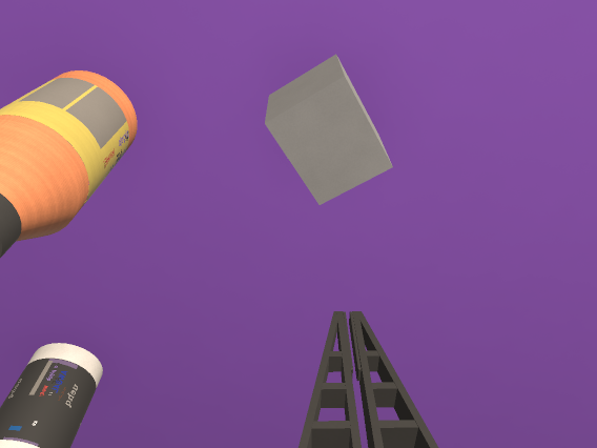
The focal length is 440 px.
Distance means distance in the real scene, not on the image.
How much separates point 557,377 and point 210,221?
32.6cm

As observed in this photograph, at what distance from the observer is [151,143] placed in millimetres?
261

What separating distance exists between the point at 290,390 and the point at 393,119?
0.830 ft

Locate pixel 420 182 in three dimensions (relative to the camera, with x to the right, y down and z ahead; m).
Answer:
(0.077, -0.026, 0.277)

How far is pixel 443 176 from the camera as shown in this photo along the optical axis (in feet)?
0.901

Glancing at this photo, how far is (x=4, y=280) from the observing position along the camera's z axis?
316 mm

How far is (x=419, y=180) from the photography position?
0.906 ft

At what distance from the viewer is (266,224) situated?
0.293 meters

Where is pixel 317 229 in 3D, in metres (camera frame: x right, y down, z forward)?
(0.013, 0.004, 0.295)

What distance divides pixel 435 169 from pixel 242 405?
26.9 cm

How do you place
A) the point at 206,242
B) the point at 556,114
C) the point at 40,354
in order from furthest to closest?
the point at 40,354 > the point at 206,242 > the point at 556,114

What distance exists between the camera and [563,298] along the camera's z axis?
0.331 m

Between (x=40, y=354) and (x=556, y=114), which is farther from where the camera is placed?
(x=40, y=354)

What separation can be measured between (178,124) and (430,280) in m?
0.203

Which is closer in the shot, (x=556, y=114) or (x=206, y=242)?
(x=556, y=114)

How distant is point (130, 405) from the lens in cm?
39.5

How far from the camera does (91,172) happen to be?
197mm
